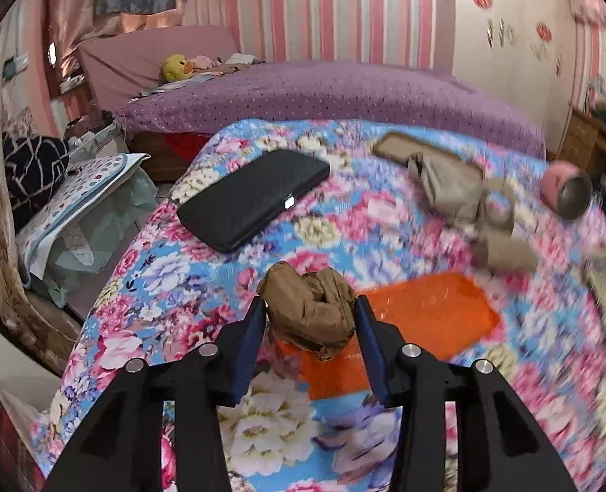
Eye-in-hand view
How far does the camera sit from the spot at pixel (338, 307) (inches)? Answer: It's roughly 4.4in from the lens.
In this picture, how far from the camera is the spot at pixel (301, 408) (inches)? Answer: I'd say 4.4in.
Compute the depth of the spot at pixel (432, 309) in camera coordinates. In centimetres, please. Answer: Approximately 15.2cm.
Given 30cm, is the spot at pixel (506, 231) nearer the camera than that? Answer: yep
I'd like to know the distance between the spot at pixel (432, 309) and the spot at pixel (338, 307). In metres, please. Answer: About 0.084m, straight-line.
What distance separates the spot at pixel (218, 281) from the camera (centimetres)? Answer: I'd estimate 17.3cm.
